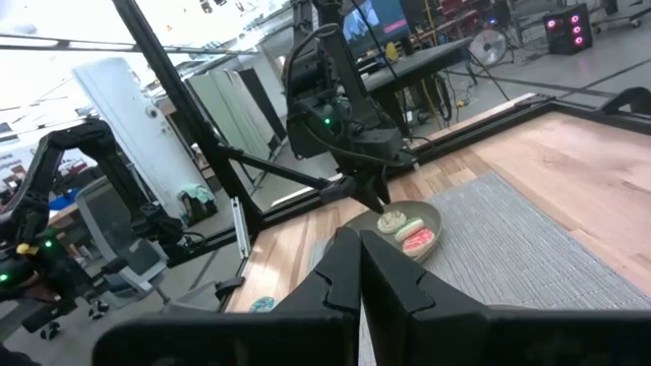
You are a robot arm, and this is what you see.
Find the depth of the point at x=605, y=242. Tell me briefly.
Around 0.35 meters.

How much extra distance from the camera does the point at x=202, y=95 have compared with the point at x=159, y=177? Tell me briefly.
0.64 meters.

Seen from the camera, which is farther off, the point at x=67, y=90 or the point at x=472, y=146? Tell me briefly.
The point at x=67, y=90 is further.

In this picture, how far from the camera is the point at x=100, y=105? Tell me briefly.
It's about 3.45 meters away.

